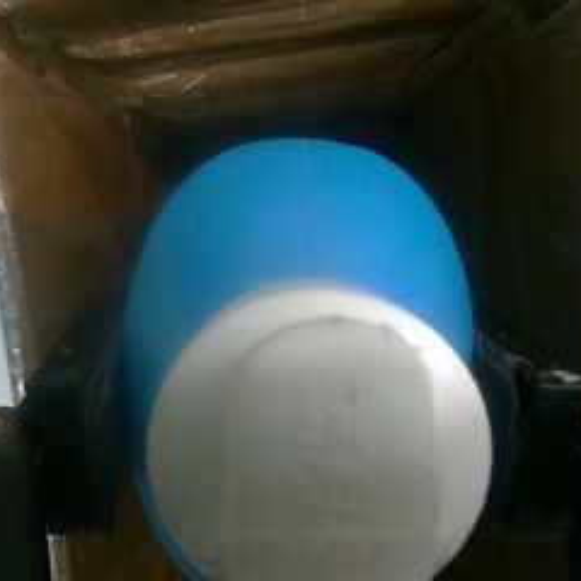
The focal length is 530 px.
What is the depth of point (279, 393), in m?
0.060
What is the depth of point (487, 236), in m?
0.110
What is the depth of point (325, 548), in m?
0.060
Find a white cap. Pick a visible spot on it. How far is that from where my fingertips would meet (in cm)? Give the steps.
Where the fingertips would meet: at (275, 325), depth ≈ 11.4 cm
White cap: at (320, 429), depth ≈ 6.0 cm
Forward = object depth − fingertip depth = 6.0 − 11.4 = -5.4 cm
Right of the fingertips ≈ 0.1 cm
Down from the fingertips ≈ 0.8 cm
Total distance = √(forward² + right² + down²) = √((-5.4)² + 0.1² + 0.8²) = 5.5 cm
